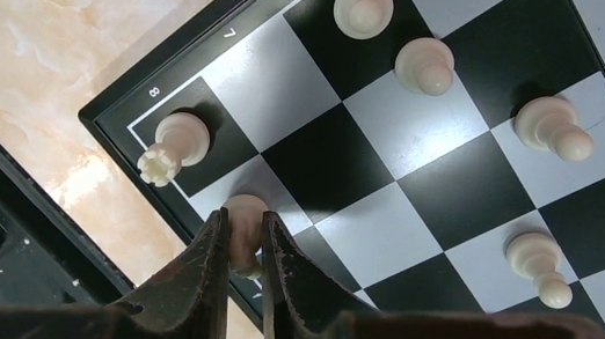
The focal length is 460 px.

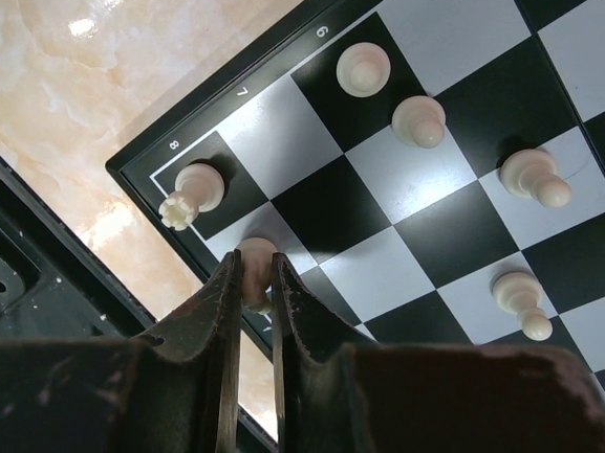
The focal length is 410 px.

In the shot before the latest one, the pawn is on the right.
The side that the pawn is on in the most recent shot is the right.
